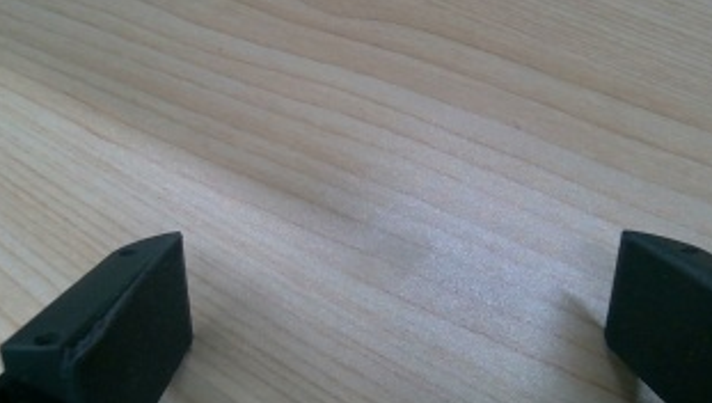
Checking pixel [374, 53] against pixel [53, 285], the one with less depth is pixel [53, 285].
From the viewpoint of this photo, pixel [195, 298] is 13.7 cm away.
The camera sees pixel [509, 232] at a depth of 14.7 cm.
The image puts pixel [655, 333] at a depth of 8.5 cm.
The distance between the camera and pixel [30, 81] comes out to 17.9 cm.
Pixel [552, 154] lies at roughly 16.2 cm from the camera.
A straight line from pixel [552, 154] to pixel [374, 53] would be 7.3 cm long.
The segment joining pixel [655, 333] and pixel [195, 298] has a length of 10.9 cm.
